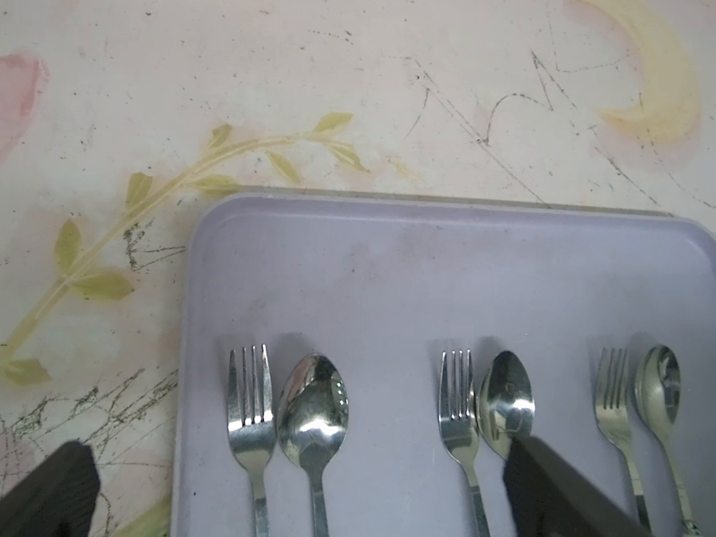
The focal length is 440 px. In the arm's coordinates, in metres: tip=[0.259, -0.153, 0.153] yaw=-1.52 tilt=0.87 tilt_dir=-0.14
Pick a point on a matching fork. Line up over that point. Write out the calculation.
Matching fork: at (251, 396)
Going straight down, the gripper lands at: (242, 432)
Error right in the image ≈ 0.003 m
Error up in the image ≈ 0.016 m
Image right, in the arm's axes = (cos(yaw), sin(yaw)) = (cos(-1.52), sin(-1.52)) = (0.051, -0.999)
Image up, in the arm's axes = (-sin(yaw), cos(yaw)) = (0.999, 0.051)
Move = error right × image right + error up × image up = 0.003 × (0.051, -0.999) + 0.016 × (0.999, 0.051) = (0.016, -0.002) m
Target = tip + move = (0.259, -0.153) + (0.016, -0.002) = (0.275, -0.155) m
Distance to move = √(0.016² + (-0.002)²) = 0.016 m
Already lined up (within 0.02 m)? 0.016 < 0.02, so yes
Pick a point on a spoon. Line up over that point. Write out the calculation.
Spoon: at (315, 396)
Going straight down, the gripper lands at: (242, 432)
Error right in the image ≈ 0.033 m
Error up in the image ≈ 0.015 m
Image right, in the arm's axes = (cos(yaw), sin(yaw)) = (cos(-1.52), sin(-1.52)) = (0.051, -0.999)
Image up, in the arm's axes = (-sin(yaw), cos(yaw)) = (0.999, 0.051)
Move = error right × image right + error up × image up = 0.033 × (0.051, -0.999) + 0.015 × (0.999, 0.051) = (0.017, -0.032) m
Target = tip + move = (0.259, -0.153) + (0.017, -0.032) = (0.276, -0.185) m
Distance to move = √(0.017² + (-0.032)²) = 0.036 m
Already lined up (within 0.02 m)? 0.036 ≥ 0.02, so no
